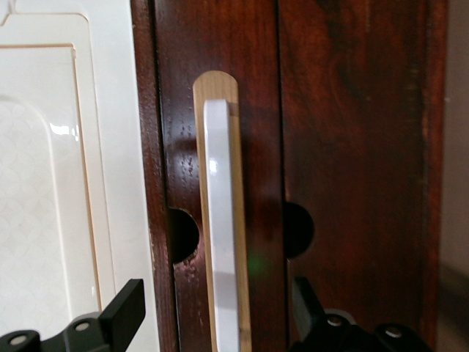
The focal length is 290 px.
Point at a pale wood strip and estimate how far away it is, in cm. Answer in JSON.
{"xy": [215, 85], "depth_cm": 18.5}
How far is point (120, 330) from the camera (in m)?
0.118
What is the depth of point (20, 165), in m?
0.196
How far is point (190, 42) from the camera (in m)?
0.184
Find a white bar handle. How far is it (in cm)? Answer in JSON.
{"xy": [222, 228], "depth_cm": 16.7}
